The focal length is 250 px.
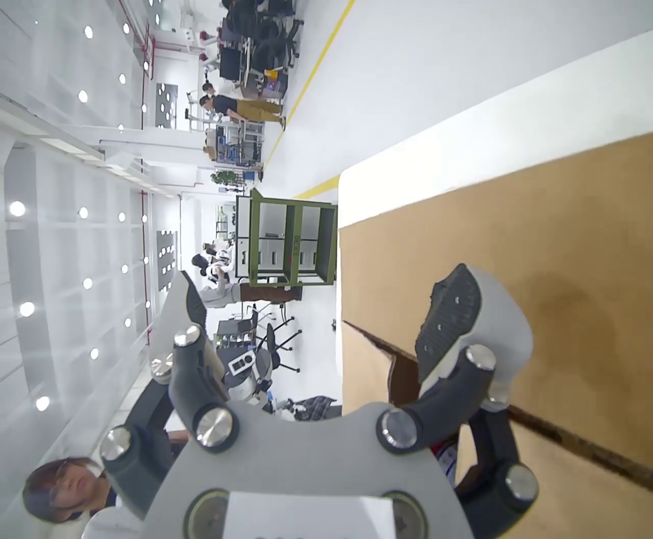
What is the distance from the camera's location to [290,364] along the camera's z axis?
3363 mm

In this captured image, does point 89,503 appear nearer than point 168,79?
Yes

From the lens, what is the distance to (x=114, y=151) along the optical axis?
5.35 metres

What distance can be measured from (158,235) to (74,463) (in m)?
7.01

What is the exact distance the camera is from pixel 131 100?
19.459 ft

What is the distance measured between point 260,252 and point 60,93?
19.741 ft

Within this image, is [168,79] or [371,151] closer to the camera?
[371,151]

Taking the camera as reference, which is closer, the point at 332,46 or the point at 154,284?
the point at 332,46

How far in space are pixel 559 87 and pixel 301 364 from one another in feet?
10.25

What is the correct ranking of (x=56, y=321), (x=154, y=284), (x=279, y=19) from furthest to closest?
(x=154, y=284), (x=56, y=321), (x=279, y=19)

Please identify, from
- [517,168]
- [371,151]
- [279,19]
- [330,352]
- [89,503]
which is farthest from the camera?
[279,19]

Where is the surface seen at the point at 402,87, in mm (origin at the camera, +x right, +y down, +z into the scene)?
(493, -999, 1353)

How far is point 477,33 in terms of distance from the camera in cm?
90.2

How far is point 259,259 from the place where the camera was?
2038mm

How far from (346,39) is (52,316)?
23.399 feet

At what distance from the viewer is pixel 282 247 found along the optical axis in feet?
6.73

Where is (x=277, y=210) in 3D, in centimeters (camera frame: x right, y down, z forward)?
(-30.5, -38.4, 186.7)

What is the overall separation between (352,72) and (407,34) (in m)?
0.69

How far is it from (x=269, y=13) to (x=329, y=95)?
192.5cm

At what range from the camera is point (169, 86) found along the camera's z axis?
18.178ft

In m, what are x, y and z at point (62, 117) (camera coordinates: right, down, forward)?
(-5.056, -2.859, 4.408)

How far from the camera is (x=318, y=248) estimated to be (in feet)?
6.84

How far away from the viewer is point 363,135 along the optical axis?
5.633 feet
